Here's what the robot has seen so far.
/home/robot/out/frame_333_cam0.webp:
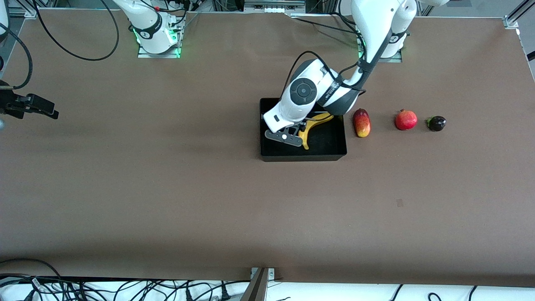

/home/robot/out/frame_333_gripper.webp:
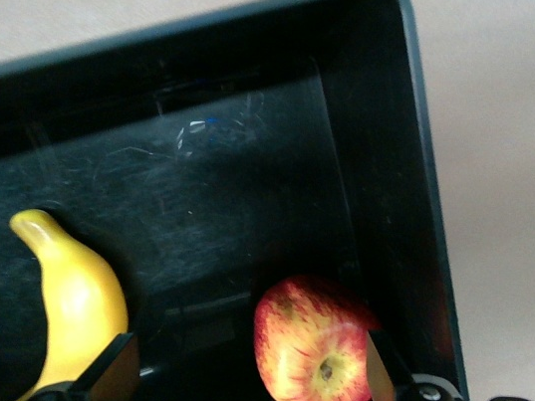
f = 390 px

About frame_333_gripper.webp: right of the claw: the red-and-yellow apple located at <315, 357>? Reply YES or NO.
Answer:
YES
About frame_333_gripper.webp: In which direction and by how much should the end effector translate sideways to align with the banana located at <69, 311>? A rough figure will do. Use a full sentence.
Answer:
In the left-right direction, the banana located at <69, 311> is displaced from the claw by 98 mm to the left.
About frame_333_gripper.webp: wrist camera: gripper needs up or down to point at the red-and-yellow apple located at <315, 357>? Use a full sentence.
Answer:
In the wrist camera frame, the gripper points at the red-and-yellow apple located at <315, 357> by going down.
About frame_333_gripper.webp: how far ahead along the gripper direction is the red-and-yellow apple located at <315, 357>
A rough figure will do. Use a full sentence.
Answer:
The gripper's remaining advance to be level with the red-and-yellow apple located at <315, 357> is 22 mm.
